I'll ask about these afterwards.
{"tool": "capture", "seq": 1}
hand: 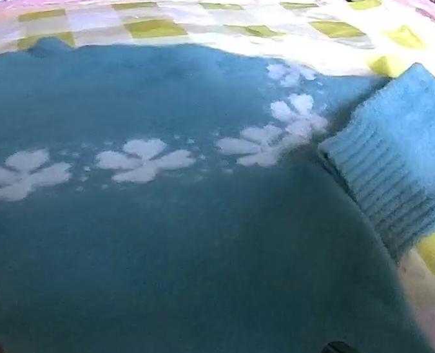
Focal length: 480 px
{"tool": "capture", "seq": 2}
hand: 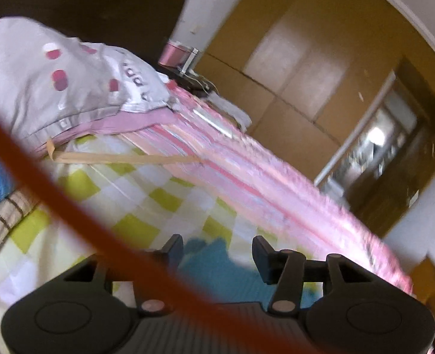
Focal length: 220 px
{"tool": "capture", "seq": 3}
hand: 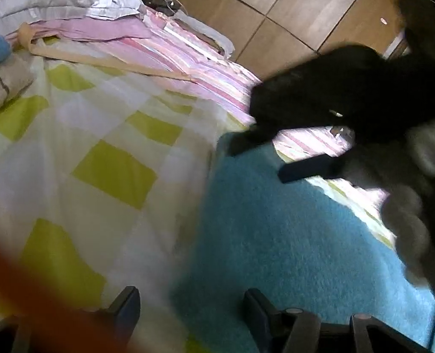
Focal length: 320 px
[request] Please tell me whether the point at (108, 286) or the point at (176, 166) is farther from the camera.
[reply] The point at (176, 166).
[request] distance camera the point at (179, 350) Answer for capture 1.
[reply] About 18.4 cm.
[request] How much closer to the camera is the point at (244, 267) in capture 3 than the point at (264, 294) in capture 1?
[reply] 3.6 cm.
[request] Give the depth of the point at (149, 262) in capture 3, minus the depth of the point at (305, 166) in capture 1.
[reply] -10.1 cm.
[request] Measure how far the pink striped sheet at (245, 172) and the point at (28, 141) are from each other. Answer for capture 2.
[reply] About 60.2 cm.
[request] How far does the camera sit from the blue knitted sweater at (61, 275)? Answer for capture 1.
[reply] About 20.6 cm.
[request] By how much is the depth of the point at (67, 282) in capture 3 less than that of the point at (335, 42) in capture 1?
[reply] 36.7 cm.
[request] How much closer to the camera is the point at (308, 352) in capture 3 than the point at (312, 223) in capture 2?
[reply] 60.1 cm.
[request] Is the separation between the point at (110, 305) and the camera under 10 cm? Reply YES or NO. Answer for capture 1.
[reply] NO.
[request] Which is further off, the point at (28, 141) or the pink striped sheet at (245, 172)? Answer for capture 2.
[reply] The pink striped sheet at (245, 172).
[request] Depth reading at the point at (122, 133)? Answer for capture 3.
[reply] About 26.6 cm.
